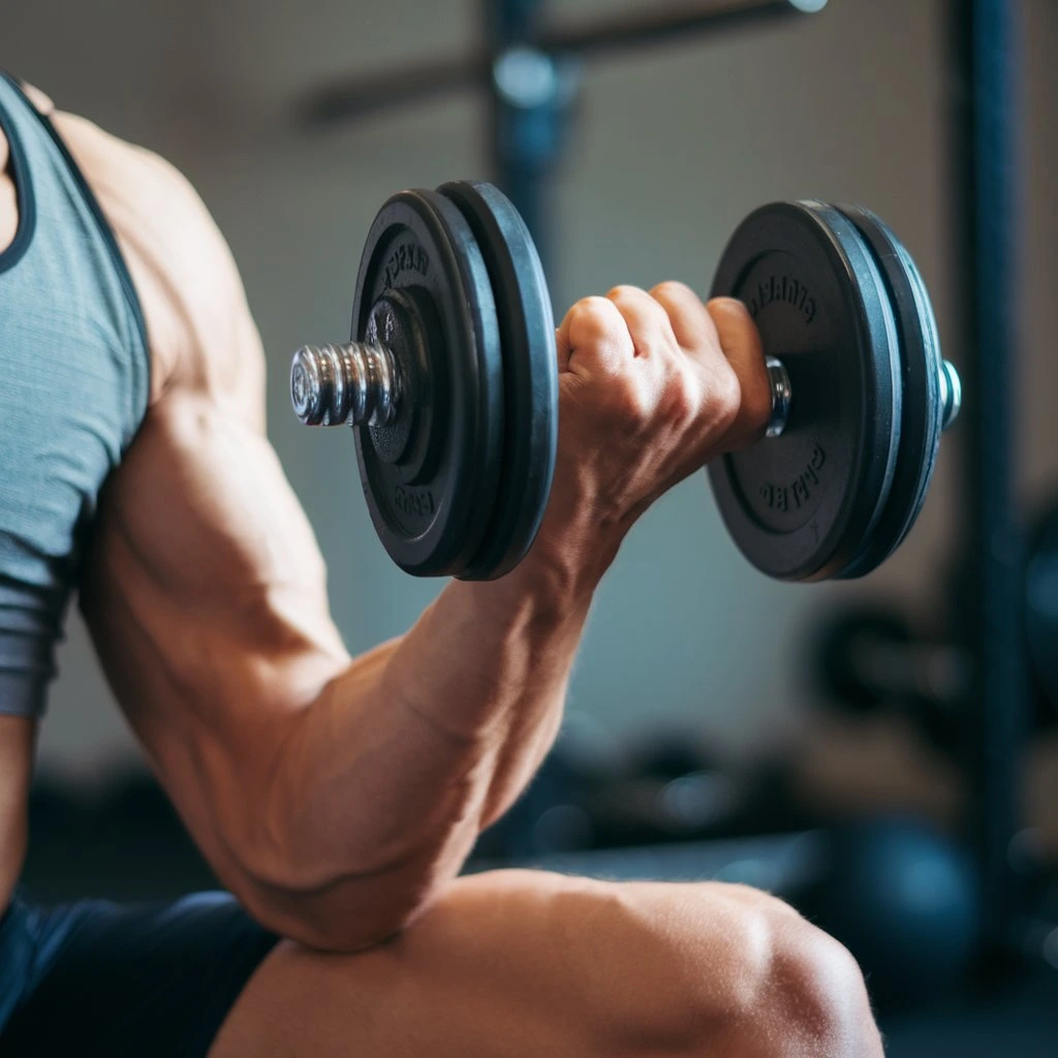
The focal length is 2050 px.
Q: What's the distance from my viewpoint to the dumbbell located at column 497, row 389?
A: The distance between the lens and the dumbbell located at column 497, row 389 is 101.9 centimeters.
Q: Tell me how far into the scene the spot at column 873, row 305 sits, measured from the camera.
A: Along the camera's viewing axis, the spot at column 873, row 305 is 110.9 centimeters out.
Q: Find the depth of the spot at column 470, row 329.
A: The z-distance from the camera to the spot at column 470, row 329 is 101.8 centimeters.
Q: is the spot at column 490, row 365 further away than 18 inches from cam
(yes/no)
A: Yes.
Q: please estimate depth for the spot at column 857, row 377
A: From the viewpoint of this photo, the spot at column 857, row 377 is 110.9 centimeters away.
